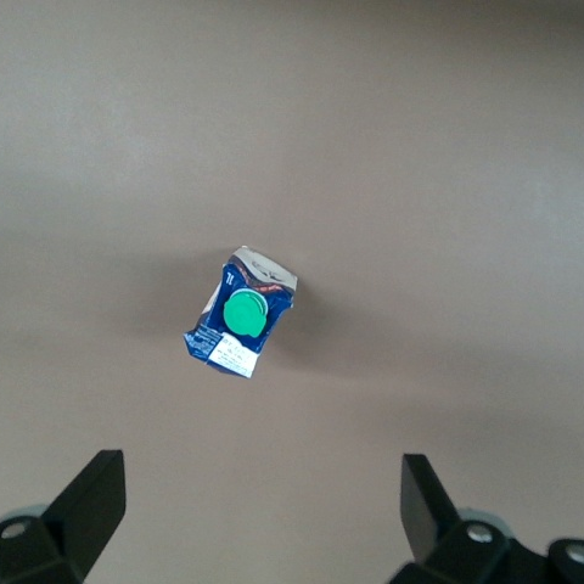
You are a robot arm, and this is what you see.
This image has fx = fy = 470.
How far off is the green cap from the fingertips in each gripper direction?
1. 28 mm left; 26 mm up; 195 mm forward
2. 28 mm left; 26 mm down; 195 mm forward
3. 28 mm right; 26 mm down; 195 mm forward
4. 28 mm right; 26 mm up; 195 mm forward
1. 28 mm left; 26 mm up; 195 mm forward
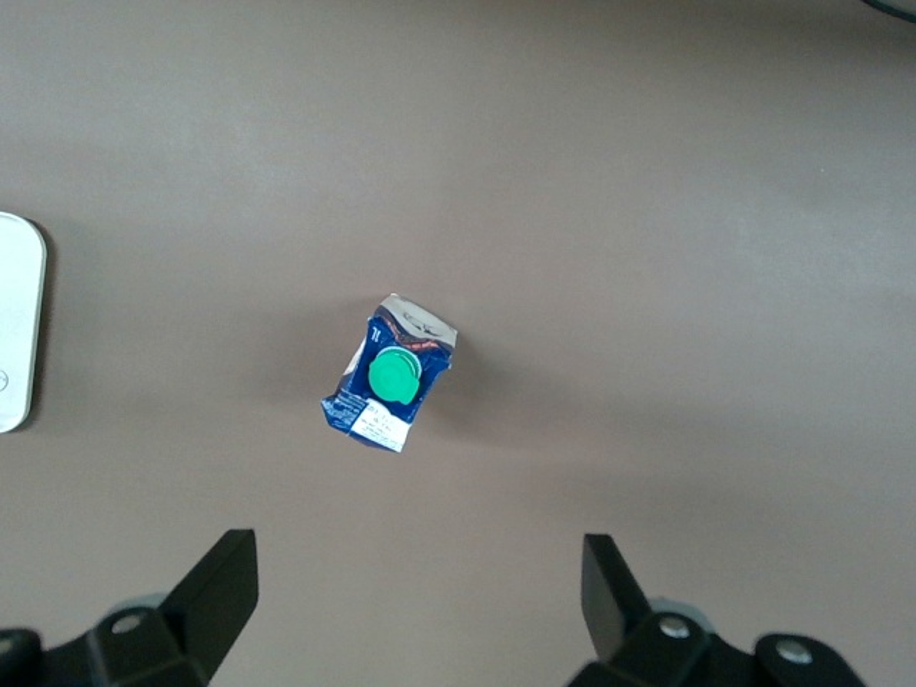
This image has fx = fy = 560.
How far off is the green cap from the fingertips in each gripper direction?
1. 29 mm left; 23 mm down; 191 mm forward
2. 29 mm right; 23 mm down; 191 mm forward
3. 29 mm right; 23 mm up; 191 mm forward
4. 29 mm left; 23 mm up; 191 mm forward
4. 29 mm left; 23 mm up; 191 mm forward
